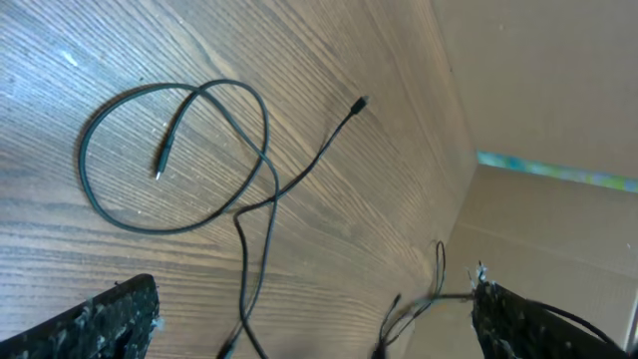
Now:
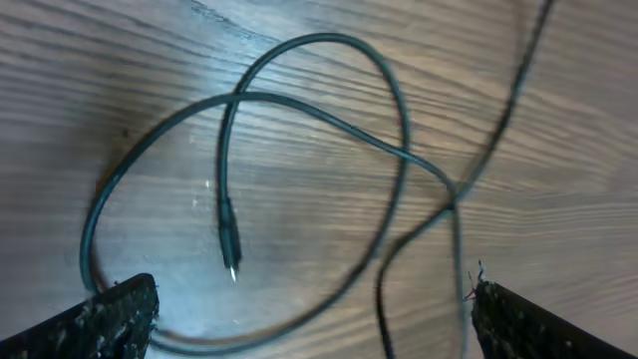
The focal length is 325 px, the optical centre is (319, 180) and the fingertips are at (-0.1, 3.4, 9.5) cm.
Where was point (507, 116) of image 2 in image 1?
[311, 166]
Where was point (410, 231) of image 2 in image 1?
[249, 205]
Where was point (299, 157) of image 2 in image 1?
[212, 135]
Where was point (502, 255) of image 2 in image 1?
[290, 247]
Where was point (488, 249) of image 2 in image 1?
[284, 239]
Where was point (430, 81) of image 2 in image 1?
[282, 130]
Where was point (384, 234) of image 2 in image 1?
[235, 200]
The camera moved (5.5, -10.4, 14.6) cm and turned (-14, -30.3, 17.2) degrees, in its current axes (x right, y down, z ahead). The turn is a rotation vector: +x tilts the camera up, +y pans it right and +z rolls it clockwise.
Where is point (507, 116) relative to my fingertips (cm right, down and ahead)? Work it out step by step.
In image 1: (311, 166)
Lens distortion: small
Corrected for the turn = (311, 166) rotated by (14, 30.3, -17.2) degrees = (482, 49)
Shift in y = 49 − 116 = -67 px
Pixels from centre = 49 − 180 = -131 px
Depth = (focal length × move down − pixels from centre × move ahead) ÷ shift = (325 × (-10.4) − (-131) × 14.6) ÷ (-67) = (-3380 − (-1912.6)) ÷ (-67) = -1467.4 ÷ (-67) = 21.9 cm
Right of the camera ≈ 12.8 cm
Down from the camera ≈ -4.4 cm
From the fingertips = (right, down, depth) − fingertips = (12.8, -4.4, 21.9) − (-0.1, 3.4, 9.5) = (12.9, -7.8, 12.4) cm
Between the fingers? no
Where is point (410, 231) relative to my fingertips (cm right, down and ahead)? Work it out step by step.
In image 1: (249, 205)
Lens distortion: small
Corrected for the turn = (249, 205) rotated by (14, 30.3, -17.2) degrees = (422, 117)
Shift in y = 117 − 231 = -114 px
Pixels from centre = 117 − 180 = -63 px
Depth = (focal length × move down − pixels from centre × move ahead) ÷ shift = (325 × (-10.4) − (-63) × 14.6) ÷ (-114) = (-3380 − (-919.8)) ÷ (-114) = -2460.2 ÷ (-114) = 21.6 cm
Right of the camera = (x − centre x) × depth ÷ focal length = (410 − 319) × 21.6 ÷ 325 = 6.0 cm
Down from the camera = (y − centre y) × depth ÷ focal length = (231 − 180) × 21.6 ÷ 325 = 3.4 cm
From the fingertips = (right, down, depth) − fingertips = (6.0, 3.4, 21.6) − (-0.1, 3.4, 9.5) = (6.1, 0.0, 12.1) cm
Between the fingers? no
